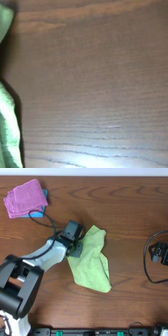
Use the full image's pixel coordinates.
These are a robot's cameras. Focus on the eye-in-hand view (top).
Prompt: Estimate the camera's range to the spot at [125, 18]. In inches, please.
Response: 10.6

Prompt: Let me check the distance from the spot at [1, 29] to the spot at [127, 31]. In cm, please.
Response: 17.8

